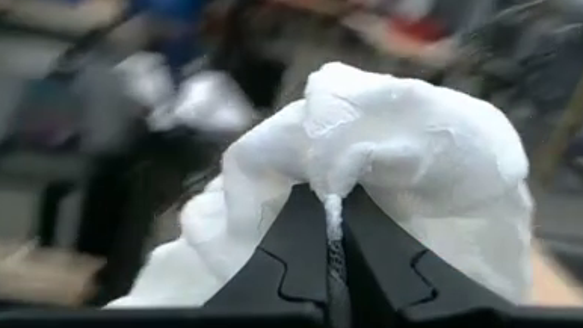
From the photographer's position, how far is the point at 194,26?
108.2 cm

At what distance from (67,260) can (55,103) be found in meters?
0.598

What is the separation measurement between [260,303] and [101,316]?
0.027m

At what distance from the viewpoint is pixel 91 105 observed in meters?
1.370

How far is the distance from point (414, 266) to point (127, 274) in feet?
2.531

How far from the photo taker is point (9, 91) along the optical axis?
4.555 feet

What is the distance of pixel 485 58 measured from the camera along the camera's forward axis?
478.7cm

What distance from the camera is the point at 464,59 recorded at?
480.7 cm

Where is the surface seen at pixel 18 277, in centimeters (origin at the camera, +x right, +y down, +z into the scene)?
(-49.0, 20.3, 88.4)

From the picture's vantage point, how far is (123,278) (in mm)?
783

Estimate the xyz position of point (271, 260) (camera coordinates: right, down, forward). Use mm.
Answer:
(-3, 14, 71)

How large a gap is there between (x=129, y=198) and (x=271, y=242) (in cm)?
116.2

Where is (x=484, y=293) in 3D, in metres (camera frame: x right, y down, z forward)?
(0.024, 0.016, 0.063)

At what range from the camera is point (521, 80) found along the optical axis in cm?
482.9

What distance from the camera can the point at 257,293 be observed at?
62mm

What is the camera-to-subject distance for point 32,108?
1317 millimetres

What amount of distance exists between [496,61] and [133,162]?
4.437 metres
